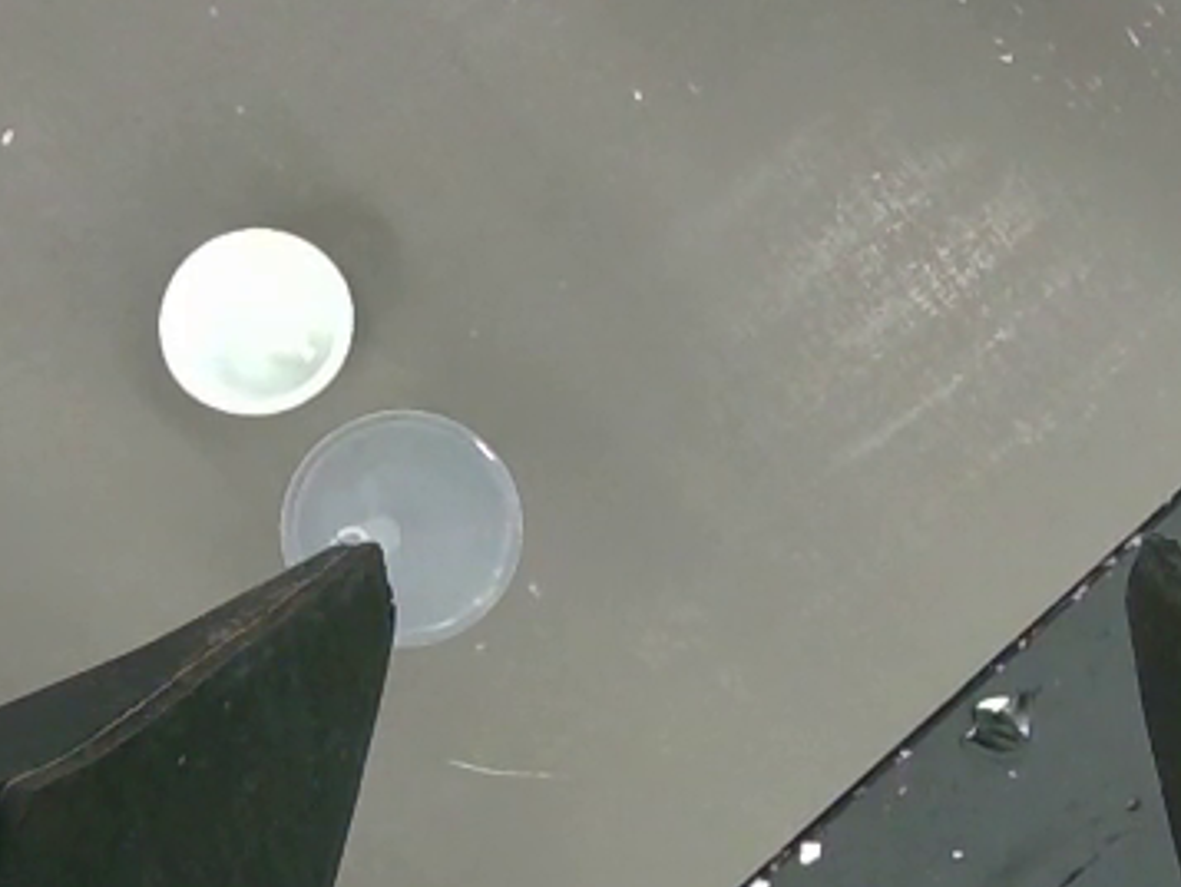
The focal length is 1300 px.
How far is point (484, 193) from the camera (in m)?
0.362
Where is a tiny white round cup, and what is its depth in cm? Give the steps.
Location: (253, 309)
Edges: (160, 322), (352, 322)
Size in the image = 352 - 160 = 192 px
Actual size ≈ 4.5 cm
Depth = focal length * actual size / size in the image = 1300 * 4.5 / 192 = 30.5 cm
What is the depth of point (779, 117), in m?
0.376
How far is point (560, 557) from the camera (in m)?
0.360
